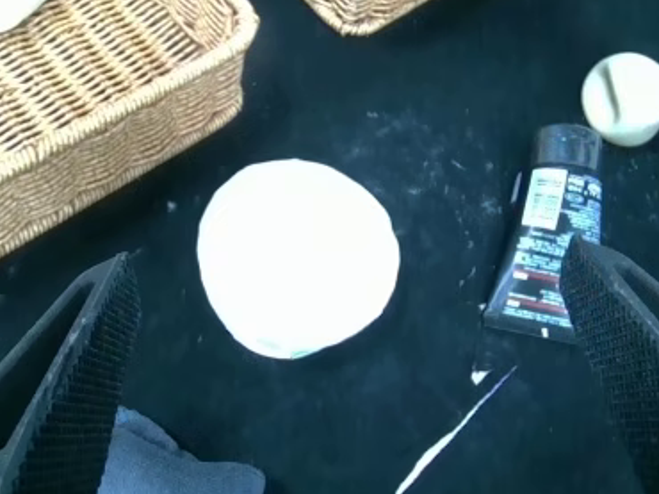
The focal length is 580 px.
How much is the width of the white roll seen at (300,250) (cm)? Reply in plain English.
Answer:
Probably around 10.5cm.
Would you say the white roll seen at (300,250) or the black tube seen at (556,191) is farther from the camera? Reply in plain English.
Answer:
The black tube lies farther out.
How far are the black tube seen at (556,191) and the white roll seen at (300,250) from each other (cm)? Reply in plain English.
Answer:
Somewhere around 16.2cm.
